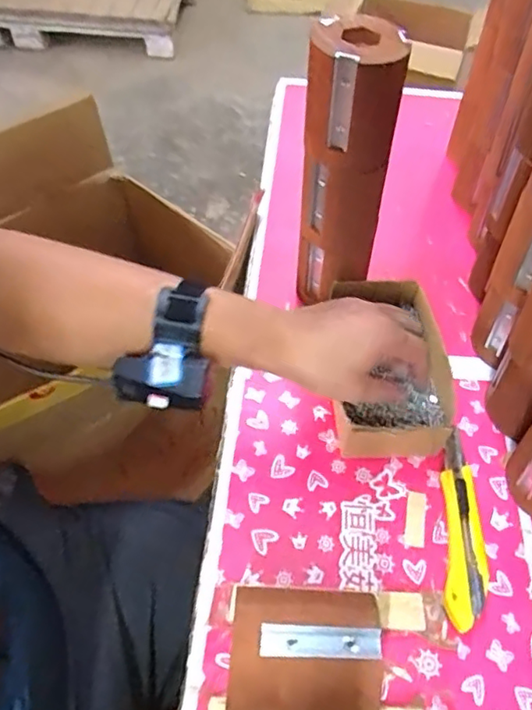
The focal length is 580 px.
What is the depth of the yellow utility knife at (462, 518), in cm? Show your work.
Edge pixels: (458, 430), (460, 634)
Real span parallel to the image plane: about 17.8 cm
Span in the image = sqrt((460 - 458)^2 + (634 - 430)^2) = 204 px
Depth = focal length * real span / span in the image = 580 * 17.8 / 204 = 50.6 cm
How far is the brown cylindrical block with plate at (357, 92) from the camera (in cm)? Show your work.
Edge pixels: (377, 17), (352, 167)
Real span parallel to the image plane: about 12.6 cm
Span in the image = sqrt((377 - 352)^2 + (167 - 17)^2) = 152 px
Depth = focal length * real span / span in the image = 580 * 12.6 / 152 = 48.1 cm
